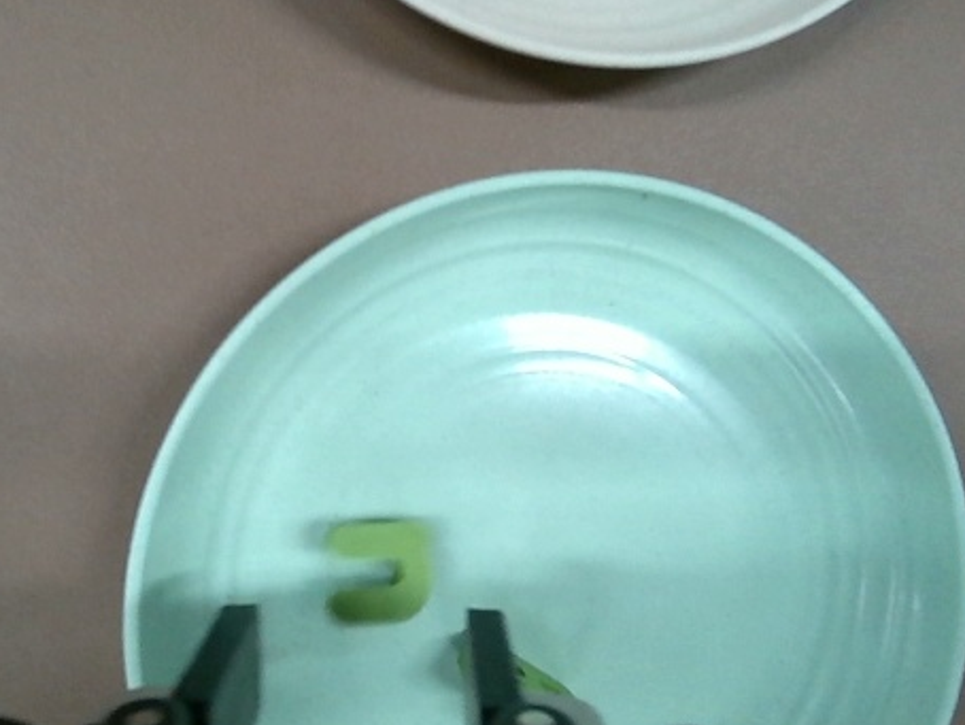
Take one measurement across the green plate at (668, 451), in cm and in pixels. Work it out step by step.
Real size ≈ 19.5 cm
Opposite edges: (137, 529), (963, 502)
Size in the image = √((963 − 137)² + (529 − 502)²) = 826 px
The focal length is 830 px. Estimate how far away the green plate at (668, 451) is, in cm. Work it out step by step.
Distance from the camera = focal length × real size / size in the image = 830 × 19.5 / 826 = 19.6 cm
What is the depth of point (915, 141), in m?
0.221
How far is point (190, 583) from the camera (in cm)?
18.3
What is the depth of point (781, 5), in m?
0.196
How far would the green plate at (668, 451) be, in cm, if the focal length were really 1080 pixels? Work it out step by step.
Distance from the camera = focal length × real size / size in the image = 1080 × 19.5 / 826 = 25.5 cm
